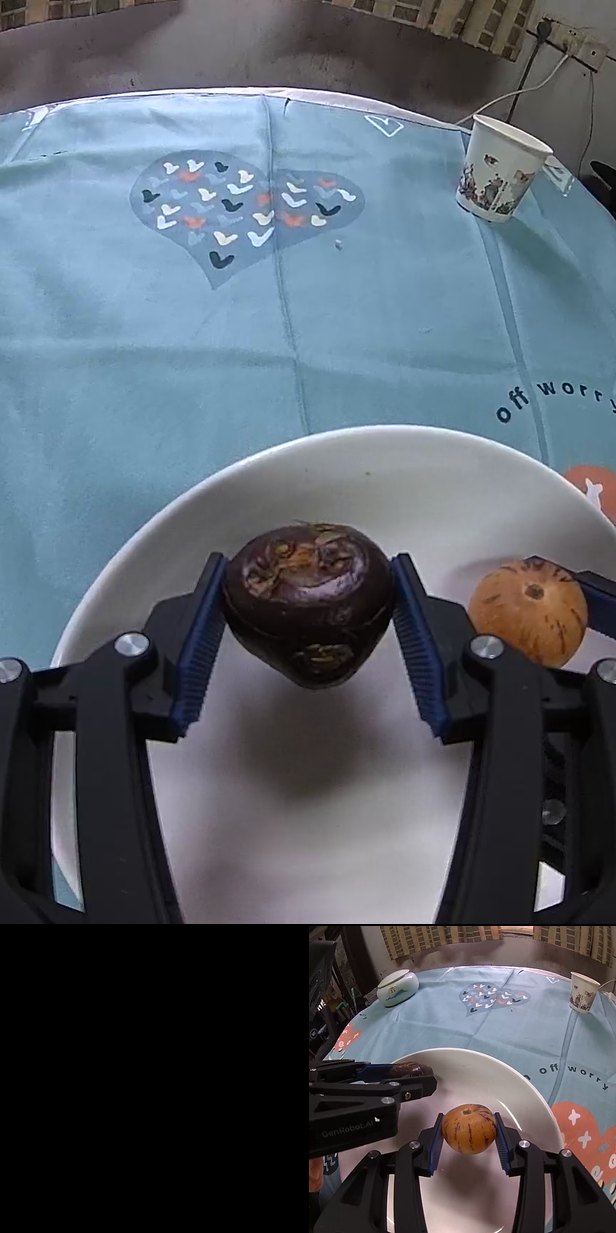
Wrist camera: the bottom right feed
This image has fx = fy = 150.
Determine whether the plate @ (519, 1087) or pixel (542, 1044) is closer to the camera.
plate @ (519, 1087)

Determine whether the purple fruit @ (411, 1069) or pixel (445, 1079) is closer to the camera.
purple fruit @ (411, 1069)

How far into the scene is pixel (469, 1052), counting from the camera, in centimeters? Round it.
16

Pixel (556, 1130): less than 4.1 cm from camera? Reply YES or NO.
NO

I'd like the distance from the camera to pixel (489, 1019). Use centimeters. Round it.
24

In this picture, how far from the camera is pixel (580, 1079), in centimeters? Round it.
14

